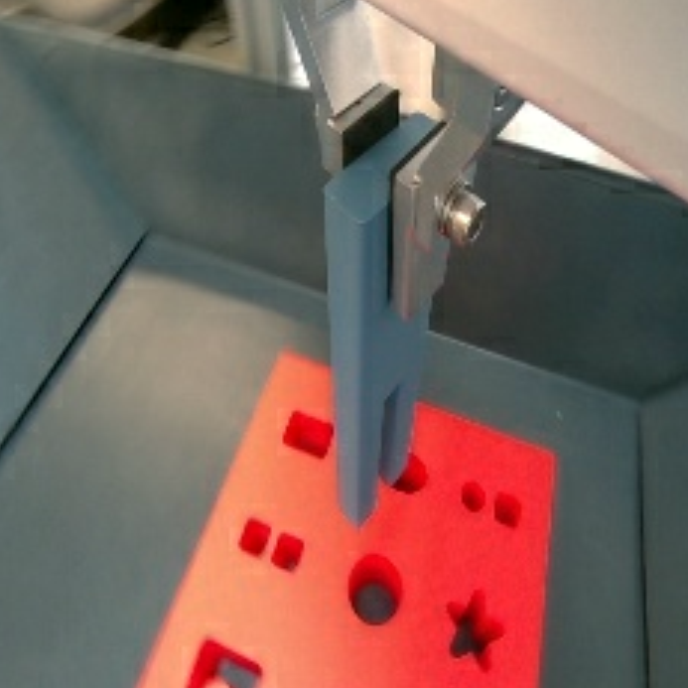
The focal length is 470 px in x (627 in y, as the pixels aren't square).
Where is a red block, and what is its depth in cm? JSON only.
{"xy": [290, 620], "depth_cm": 29.4}
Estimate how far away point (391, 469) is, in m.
0.222
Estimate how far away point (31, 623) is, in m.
0.335
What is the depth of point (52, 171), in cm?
44.6
